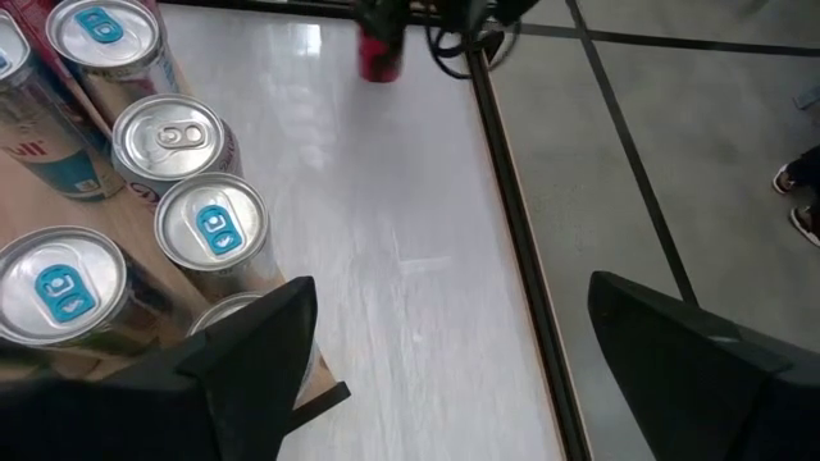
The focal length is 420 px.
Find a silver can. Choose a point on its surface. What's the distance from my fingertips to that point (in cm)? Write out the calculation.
Where the fingertips would meet: pixel (449, 299), depth ≈ 10.9 cm
Silver can: pixel (106, 39), depth ≈ 22.1 cm
Ahead = object depth - fingertip depth = 22.1 - 10.9 = 11.2 cm
Right of the fingertips ≈ -17.3 cm
Down from the fingertips ≈ -12.1 cm
Total distance = sqrt(ahead^2 + right^2 + down^2) = sqrt(11.2^2 + (-17.3)^2 + (-12.1)^2) = 23.9 cm
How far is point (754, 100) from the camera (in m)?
2.309
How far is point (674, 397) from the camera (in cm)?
7.8
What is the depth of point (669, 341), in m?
0.079
